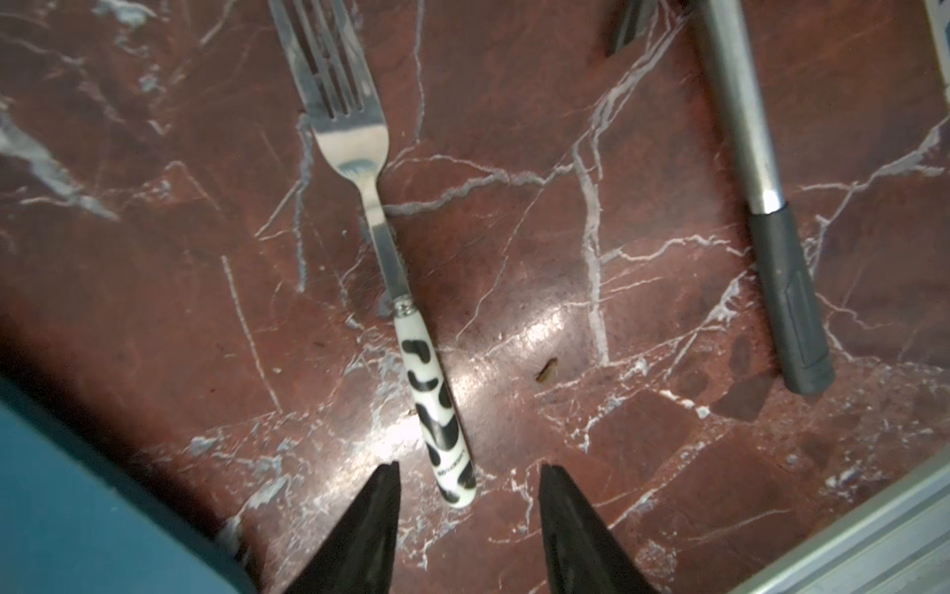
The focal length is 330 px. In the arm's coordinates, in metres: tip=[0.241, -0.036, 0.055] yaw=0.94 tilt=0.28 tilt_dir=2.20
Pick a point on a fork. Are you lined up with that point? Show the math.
Fork: pixel (331, 77)
Going straight down, the gripper lands at: (460, 400)
Error right in the image ≈ -0.042 m
Error up in the image ≈ 0.110 m
Image right, in the arm's axes = (cos(yaw), sin(yaw)) = (cos(0.94), sin(0.94)) = (0.590, 0.808)
Image up, in the arm's axes = (-sin(yaw), cos(yaw)) = (-0.808, 0.590)
Move = error right * image right + error up * image up = -0.042 * (0.590, 0.808) + 0.110 * (-0.808, 0.590) = (-0.114, 0.031) m
New position = tip + move = (0.241, -0.036) + (-0.114, 0.031) = (0.127, -0.005) m
Distance to move = sqrt((-0.114)^2 + 0.031^2) = 0.118 m
Lined up (within 0.02 m)? 0.118 >= 0.02, so no
